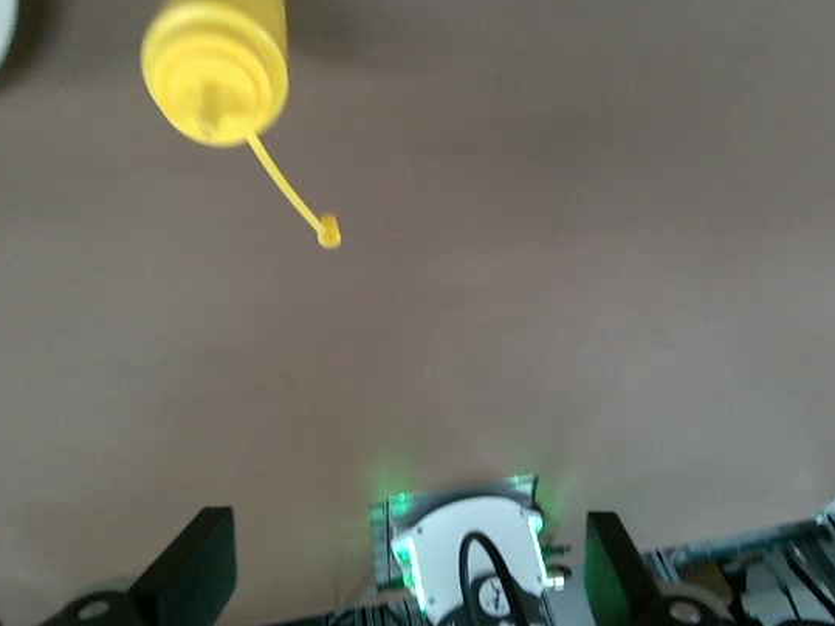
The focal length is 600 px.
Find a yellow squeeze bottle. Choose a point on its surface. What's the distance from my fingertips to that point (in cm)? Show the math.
Where the fingertips would meet: at (416, 524), depth ≈ 16.4 cm
Yellow squeeze bottle: at (216, 39), depth ≈ 19.6 cm
Ahead = object depth - fingertip depth = 19.6 - 16.4 = 3.2 cm
Right of the fingertips ≈ -6.8 cm
Down from the fingertips ≈ -14.8 cm
Distance = √(ahead² + right² + down²) = √(3.2² + (-6.8)² + (-14.8)²) = 16.6 cm
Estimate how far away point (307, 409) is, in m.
0.540
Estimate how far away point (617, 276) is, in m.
0.513
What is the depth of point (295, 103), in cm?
35.8
